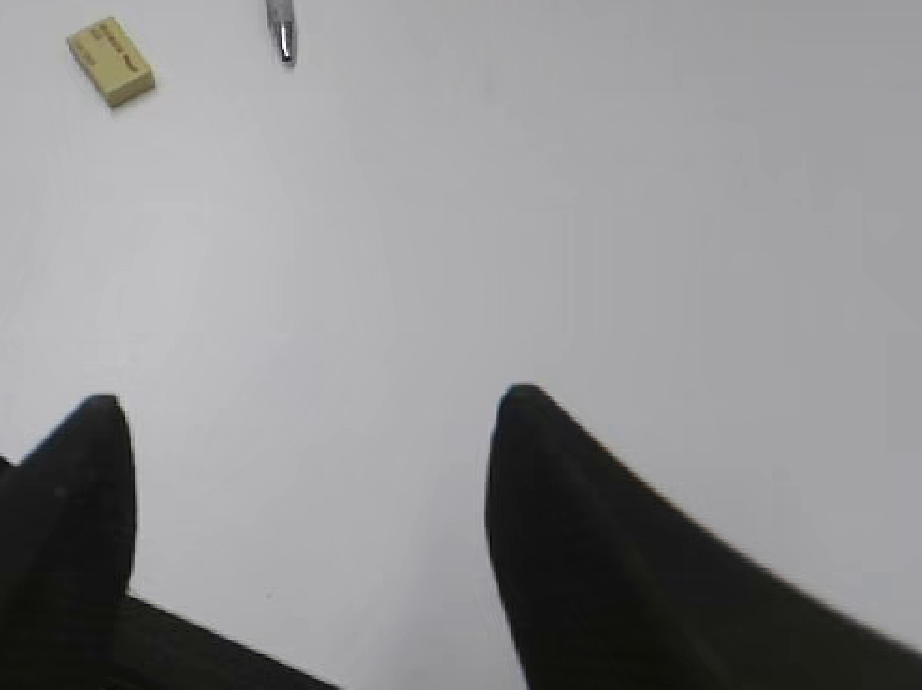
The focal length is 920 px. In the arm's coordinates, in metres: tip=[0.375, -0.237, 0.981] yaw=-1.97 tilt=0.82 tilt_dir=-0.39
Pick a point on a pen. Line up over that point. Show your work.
Pen: at (279, 32)
Going straight down, the gripper lands at: (312, 576)
Error right in the image ≈ -0.011 m
Error up in the image ≈ 0.211 m
Image right, in the arm's axes = (cos(yaw), sin(yaw)) = (cos(-1.97), sin(-1.97)) = (-0.389, -0.921)
Image up, in the arm's axes = (-sin(yaw), cos(yaw)) = (0.921, -0.389)
Move = error right × image right + error up × image up = -0.011 × (-0.389, -0.921) + 0.211 × (0.921, -0.389) = (0.199, -0.072) m
Target = tip + move = (0.375, -0.237) + (0.199, -0.072) = (0.574, -0.309) m
Length of the move = √(0.199² + (-0.072)²) = 0.212 m
Lined up before moving (within 0.02 m)? 0.212 ≥ 0.02, so no
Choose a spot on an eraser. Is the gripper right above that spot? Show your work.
Eraser: at (105, 51)
Going straight down, the gripper lands at: (312, 576)
Error right in the image ≈ -0.080 m
Error up in the image ≈ 0.196 m
Image right, in the arm's axes = (cos(yaw), sin(yaw)) = (cos(-1.97), sin(-1.97)) = (-0.389, -0.921)
Image up, in the arm's axes = (-sin(yaw), cos(yaw)) = (0.921, -0.389)
Move = error right × image right + error up × image up = -0.080 × (-0.389, -0.921) + 0.196 × (0.921, -0.389) = (0.212, -0.003) m
Target = tip + move = (0.375, -0.237) + (0.212, -0.003) = (0.587, -0.240) m
Length of the move = √(0.212² + (-0.003)²) = 0.212 m
Lined up (within 0.02 m)? 0.212 ≥ 0.02, so no
